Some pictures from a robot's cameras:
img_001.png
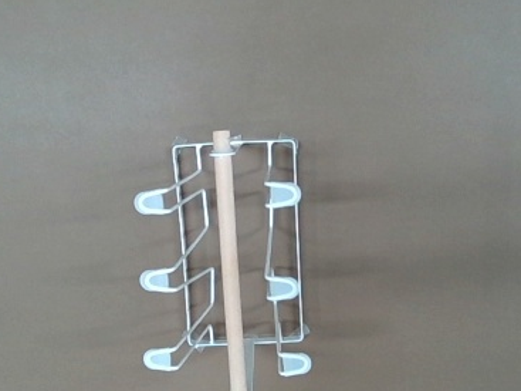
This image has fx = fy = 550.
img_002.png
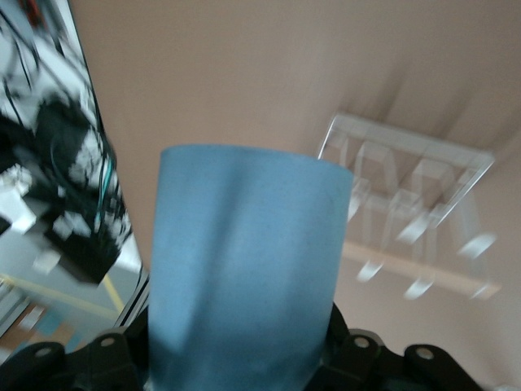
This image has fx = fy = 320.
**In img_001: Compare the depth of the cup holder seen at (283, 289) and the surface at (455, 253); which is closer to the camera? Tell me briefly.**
Should be the cup holder seen at (283, 289).

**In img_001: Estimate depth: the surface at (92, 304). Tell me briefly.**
Looks like 63.0 centimeters.

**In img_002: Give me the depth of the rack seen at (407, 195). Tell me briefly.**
About 52.0 centimeters.

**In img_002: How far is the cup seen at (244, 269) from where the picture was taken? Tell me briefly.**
Around 9.4 centimeters.

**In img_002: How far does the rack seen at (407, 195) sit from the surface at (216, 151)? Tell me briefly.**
Just about 49.8 centimeters.

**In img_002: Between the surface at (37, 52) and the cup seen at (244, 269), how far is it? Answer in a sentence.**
My estimate is 62.2 centimeters.

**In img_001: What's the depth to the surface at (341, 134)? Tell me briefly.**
Looks like 60.1 centimeters.

